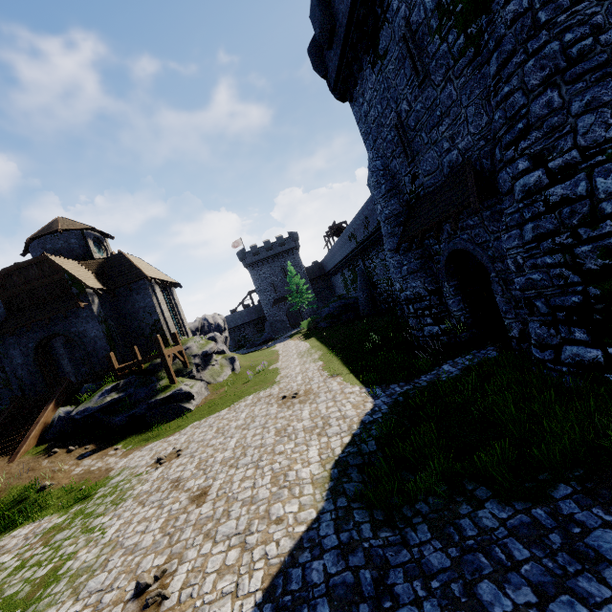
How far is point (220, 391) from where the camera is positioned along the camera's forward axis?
20.7 metres

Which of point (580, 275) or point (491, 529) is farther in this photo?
point (580, 275)

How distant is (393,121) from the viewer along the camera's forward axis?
12641 millimetres

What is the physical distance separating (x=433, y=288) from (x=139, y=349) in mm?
22075

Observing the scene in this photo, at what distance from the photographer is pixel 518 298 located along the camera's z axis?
31.6 ft

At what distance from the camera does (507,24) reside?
22.6 feet

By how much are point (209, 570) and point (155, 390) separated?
14568 mm

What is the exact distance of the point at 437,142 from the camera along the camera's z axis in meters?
10.7

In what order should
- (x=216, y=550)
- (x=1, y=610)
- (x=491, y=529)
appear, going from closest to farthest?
(x=491, y=529)
(x=216, y=550)
(x=1, y=610)

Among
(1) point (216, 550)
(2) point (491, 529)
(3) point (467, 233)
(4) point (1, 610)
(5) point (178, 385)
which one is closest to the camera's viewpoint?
(2) point (491, 529)

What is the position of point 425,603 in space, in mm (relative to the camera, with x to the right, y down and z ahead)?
(1511, 3782, 3885)

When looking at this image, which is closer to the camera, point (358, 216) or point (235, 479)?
point (235, 479)

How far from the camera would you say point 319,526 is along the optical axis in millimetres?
5598

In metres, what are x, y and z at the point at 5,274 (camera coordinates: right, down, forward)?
(-20.49, -2.12, 20.84)

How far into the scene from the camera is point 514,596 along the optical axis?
12.1 feet

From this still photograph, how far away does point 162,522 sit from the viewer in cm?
744

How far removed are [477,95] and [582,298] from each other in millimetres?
6021

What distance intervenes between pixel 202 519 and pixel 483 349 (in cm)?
1071

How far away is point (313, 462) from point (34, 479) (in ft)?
41.6

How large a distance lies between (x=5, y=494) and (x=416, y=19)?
22728mm

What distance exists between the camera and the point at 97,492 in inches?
430

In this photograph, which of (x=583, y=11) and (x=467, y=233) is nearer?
(x=583, y=11)

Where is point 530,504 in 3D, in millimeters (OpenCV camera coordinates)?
(3541, 3133, 4832)
